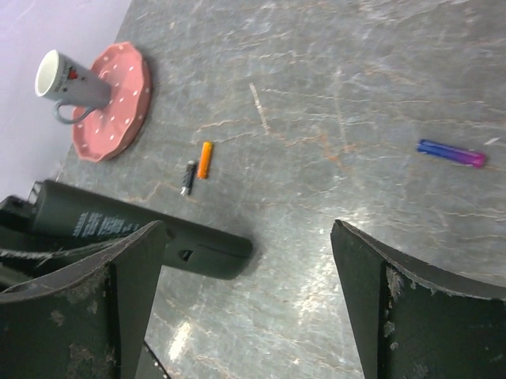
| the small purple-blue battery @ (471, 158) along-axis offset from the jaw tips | 0.070 m |
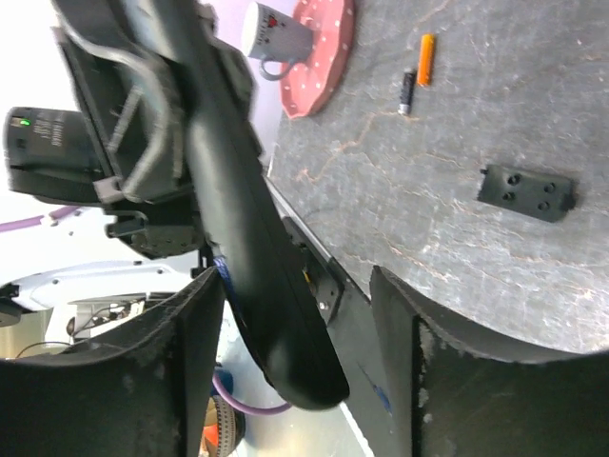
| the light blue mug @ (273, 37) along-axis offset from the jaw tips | 0.434 m |
